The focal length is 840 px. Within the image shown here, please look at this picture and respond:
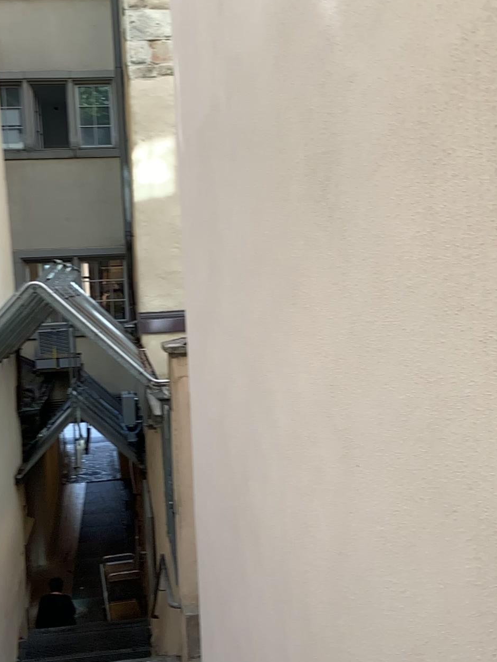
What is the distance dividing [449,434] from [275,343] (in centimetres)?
103

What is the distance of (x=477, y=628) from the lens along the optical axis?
3.28 ft

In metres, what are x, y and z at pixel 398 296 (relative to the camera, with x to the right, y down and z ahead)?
(0.21, -0.05, 1.20)

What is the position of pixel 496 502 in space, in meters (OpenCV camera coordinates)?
(0.27, 0.19, 0.93)

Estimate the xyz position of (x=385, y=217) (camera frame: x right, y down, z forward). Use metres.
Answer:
(0.20, -0.17, 1.23)

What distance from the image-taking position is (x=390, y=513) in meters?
1.29

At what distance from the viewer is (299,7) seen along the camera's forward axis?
1634mm

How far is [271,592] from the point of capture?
230 cm

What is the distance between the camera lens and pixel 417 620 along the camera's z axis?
1194 mm

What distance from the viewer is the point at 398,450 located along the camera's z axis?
124 centimetres

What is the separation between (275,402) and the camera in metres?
2.09

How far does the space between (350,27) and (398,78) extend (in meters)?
0.23

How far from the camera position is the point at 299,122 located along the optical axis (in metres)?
1.69

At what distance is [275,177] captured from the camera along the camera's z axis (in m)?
1.94
